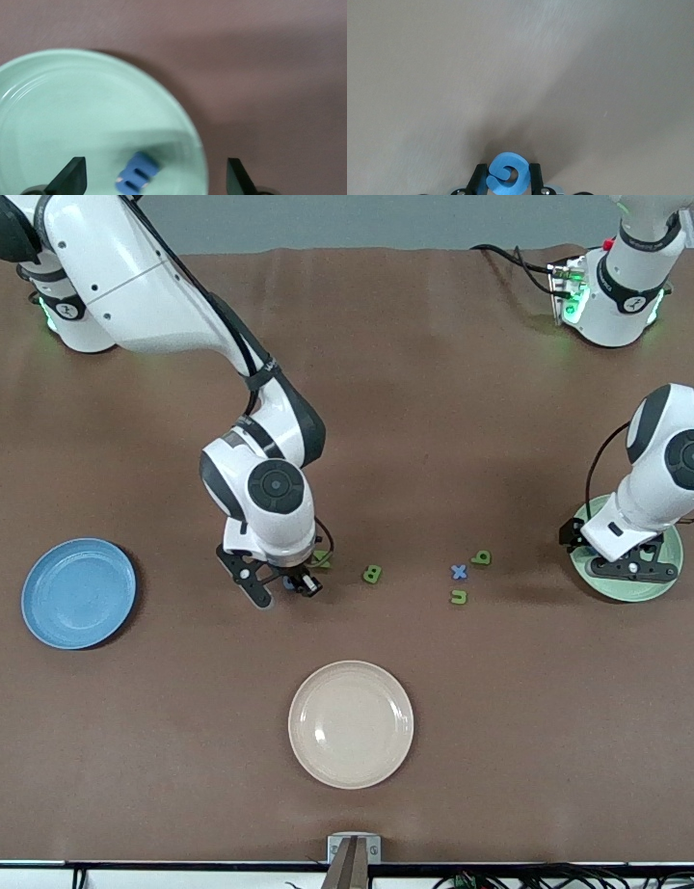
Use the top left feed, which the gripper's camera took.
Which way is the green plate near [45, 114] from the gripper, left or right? Left.
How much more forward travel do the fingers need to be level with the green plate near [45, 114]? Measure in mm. ~37 millimetres.
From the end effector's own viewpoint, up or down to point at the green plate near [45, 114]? Up.
